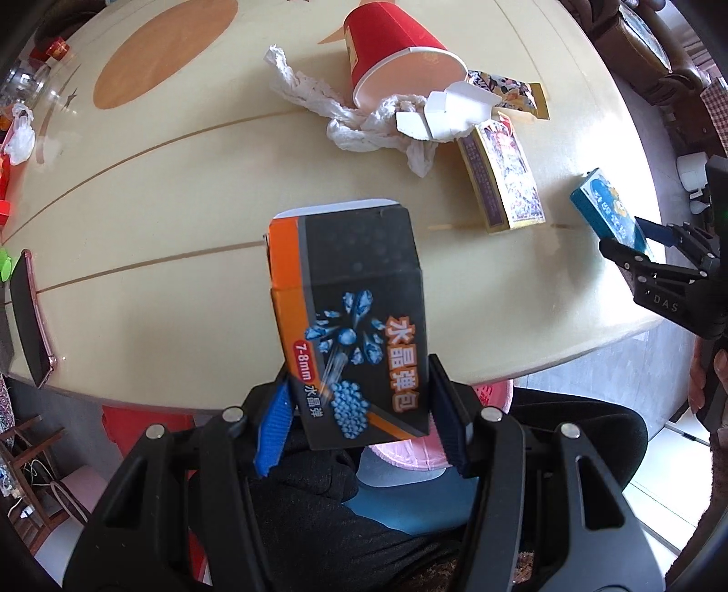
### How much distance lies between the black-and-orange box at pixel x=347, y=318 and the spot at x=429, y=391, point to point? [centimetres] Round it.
4

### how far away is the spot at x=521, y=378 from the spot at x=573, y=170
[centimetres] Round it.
67

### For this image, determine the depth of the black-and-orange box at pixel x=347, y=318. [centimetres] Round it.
9

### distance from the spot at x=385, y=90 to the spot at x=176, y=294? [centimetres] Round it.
20

